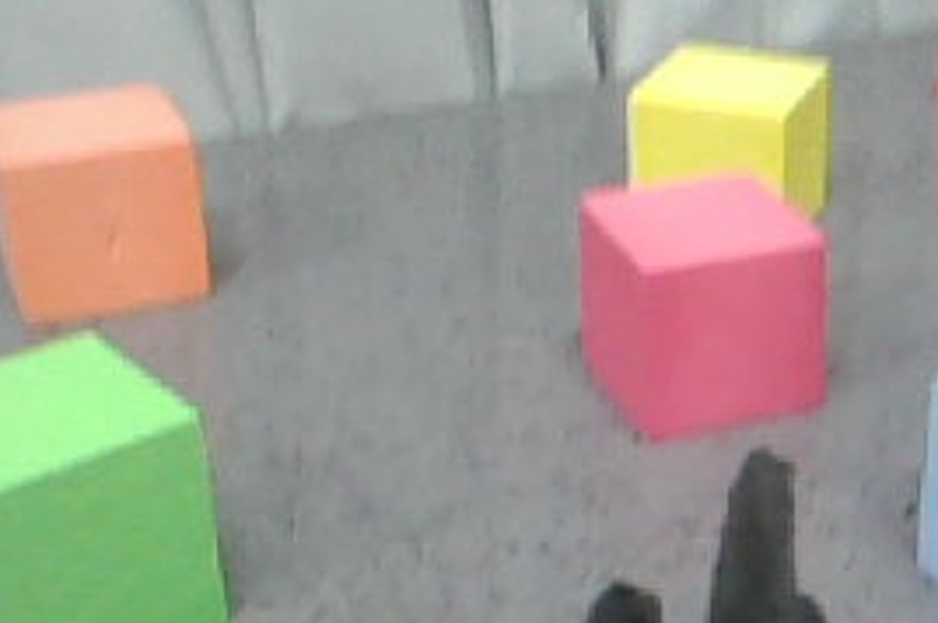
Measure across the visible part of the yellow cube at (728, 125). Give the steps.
Actual span ~ 7.7 cm
Edges: (632, 113), (827, 138)
Apparent span = sqrt((827 - 632)**2 + (138 - 113)**2) = 197 px
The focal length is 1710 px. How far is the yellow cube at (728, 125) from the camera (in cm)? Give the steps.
Depth = focal length * actual span / apparent span = 1710 * 7.7 / 197 = 66.8 cm
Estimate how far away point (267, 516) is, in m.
0.492
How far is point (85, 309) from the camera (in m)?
0.598
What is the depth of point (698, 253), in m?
0.515
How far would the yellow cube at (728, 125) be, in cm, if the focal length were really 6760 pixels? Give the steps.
Depth = focal length * actual span / apparent span = 6760 * 7.7 / 197 = 264.2 cm
